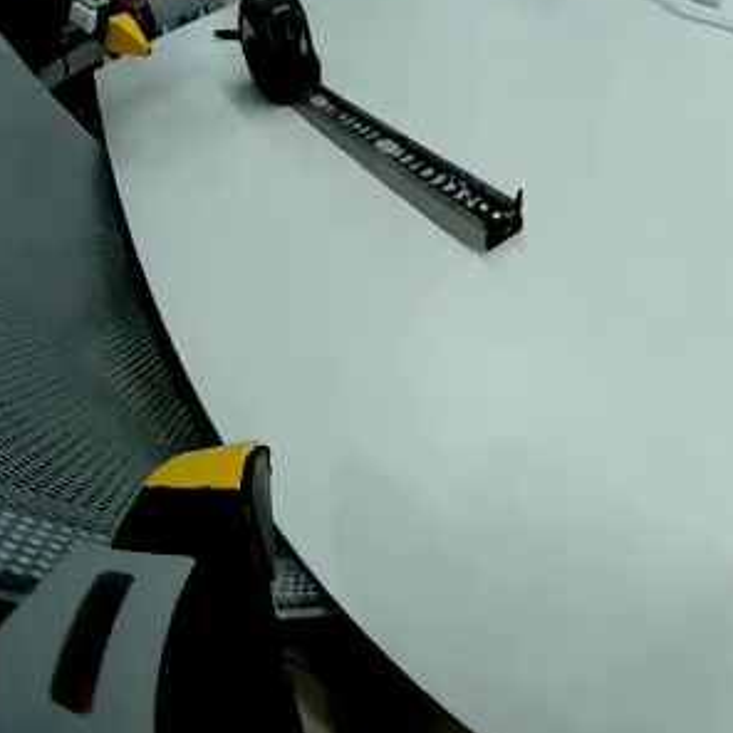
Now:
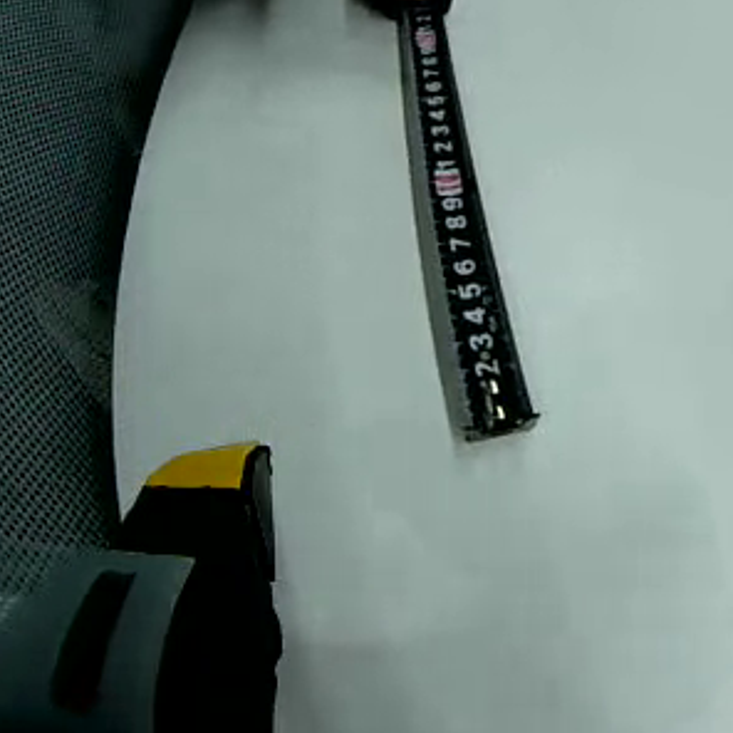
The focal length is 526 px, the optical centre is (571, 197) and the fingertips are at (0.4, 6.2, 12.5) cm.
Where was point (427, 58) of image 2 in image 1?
[327, 107]
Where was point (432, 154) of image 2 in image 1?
[370, 141]
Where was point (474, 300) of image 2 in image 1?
[444, 180]
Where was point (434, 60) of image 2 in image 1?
[334, 106]
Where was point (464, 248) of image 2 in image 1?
[422, 166]
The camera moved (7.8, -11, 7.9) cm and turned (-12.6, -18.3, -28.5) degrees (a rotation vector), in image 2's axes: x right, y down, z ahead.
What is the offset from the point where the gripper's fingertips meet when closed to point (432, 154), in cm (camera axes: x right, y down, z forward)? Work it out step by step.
Same point in image 1: (370, 141)
Lens distortion: small
With the camera's turn undone = (370, 141) rotated by (12.6, 18.3, 28.5) degrees = (613, -21)
Disparity in x = 613 − 432 = 181 px
Pixels from centre = 613 − 571 = 42 px
Depth = (focal length × move right − pixels from centre × move ahead) / disparity = (526 × 7.8 − 42 × 7.9) / 181 = (4102.8 − 331.8) / 181 = 3771 / 181 = 20.8 cm
Right of the camera = (x − centre x) × depth / focal length = (432 − 571) × 20.8 / 526 = -5.5 cm
Down from the camera = (y − centre y) × depth / focal length = (154 − 197) × 20.8 / 526 = -1.7 cm
Offset = (right, down, depth) − fingertips = (-5.5, -1.7, 20.8) − (0.4, 6.2, 12.5) = (-5.9, -7.9, 8.3) cm
Would closing now pinch that exact spot? no
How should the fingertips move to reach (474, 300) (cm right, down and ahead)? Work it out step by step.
Same point in image 1: (444, 180)
Lens distortion: small
With the camera's turn undone = (444, 180) rotated by (12.6, 18.3, 28.5) degrees = (660, 48)
Disparity in y = 48 − 300 = -252 px
Pixels from centre = 48 − 197 = -149 px
Depth = (focal length × move down − pixels from centre × move ahead) / disparity = (526 × (-11) − (-149) × 7.9) / (-252) = (-5786 − (-1177.1)) / (-252) = -4608.9 / (-252) = 18.3 cm
Right of the camera ≈ -3.5 cm
Down from the camera ≈ 3.7 cm
Offset = (right, down, depth) − fingertips = (-3.5, 3.7, 18.3) − (0.4, 6.2, 12.5) = (-3.9, -2.5, 5.8) cm
Would closing now pinch that exact spot? no
